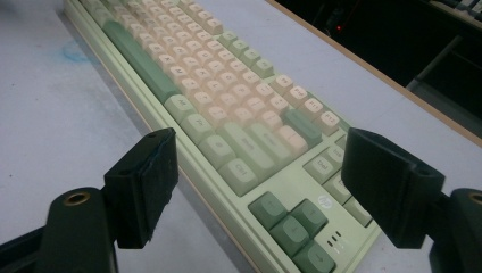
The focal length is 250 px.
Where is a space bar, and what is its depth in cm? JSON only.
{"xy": [158, 82], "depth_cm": 19.6}
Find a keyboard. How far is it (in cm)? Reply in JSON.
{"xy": [262, 133], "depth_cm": 18.8}
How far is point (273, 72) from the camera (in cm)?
25.2
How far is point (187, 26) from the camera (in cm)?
26.6
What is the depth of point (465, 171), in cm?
30.0
